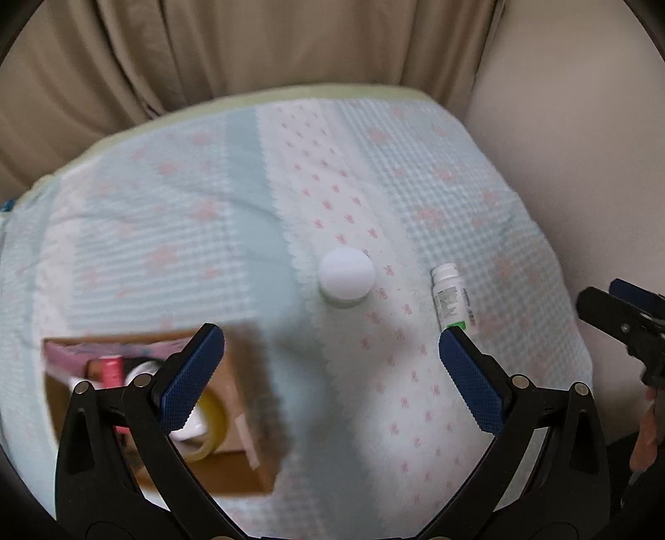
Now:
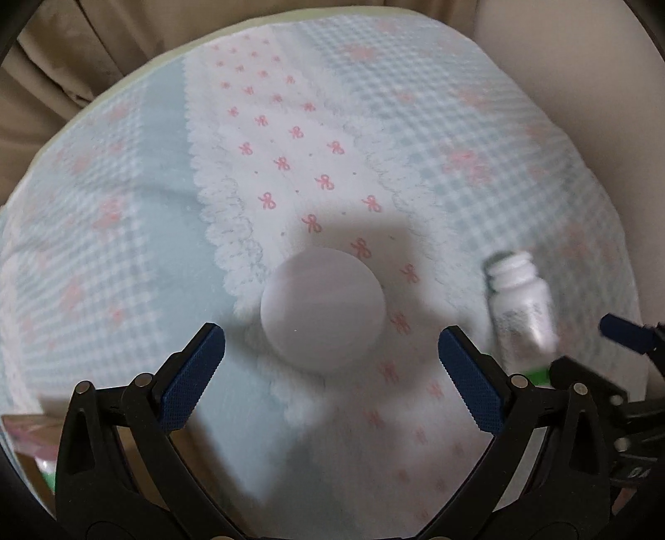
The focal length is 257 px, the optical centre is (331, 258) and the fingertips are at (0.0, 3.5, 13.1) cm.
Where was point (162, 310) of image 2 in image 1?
[248, 272]
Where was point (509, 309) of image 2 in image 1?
[440, 291]
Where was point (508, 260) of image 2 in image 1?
[442, 266]
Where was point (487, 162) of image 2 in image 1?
[443, 216]
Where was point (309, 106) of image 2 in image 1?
[343, 172]
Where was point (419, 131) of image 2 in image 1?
[404, 195]
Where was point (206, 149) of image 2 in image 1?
[280, 187]
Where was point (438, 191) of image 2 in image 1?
[409, 230]
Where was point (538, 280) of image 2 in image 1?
[458, 277]
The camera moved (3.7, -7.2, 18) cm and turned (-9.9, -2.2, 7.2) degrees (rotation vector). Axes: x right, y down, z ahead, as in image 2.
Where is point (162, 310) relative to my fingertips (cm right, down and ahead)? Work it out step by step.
Same point in image 1: (248, 272)
Lens distortion: too large to triangulate
Estimated depth ≈ 17.3 cm
Right of the camera ≈ -13.8 cm
Down from the camera ≈ 4.3 cm
From the fingertips = (right, down, depth) - fingertips = (-13.8, 4.3, 17.3) - (0.0, 3.5, 13.1) = (-13.8, 0.8, 4.2) cm
Between the fingers? no
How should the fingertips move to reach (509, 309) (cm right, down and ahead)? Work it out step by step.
Same point in image 1: (440, 291)
Lens distortion: too large to triangulate
Estimated depth ≈ 16.9 cm
Right of the camera ≈ 14.5 cm
Down from the camera ≈ 4.2 cm
From the fingertips = (right, down, depth) - fingertips = (14.5, 4.2, 16.9) - (0.0, 3.5, 13.1) = (14.5, 0.7, 3.8) cm
Between the fingers? no
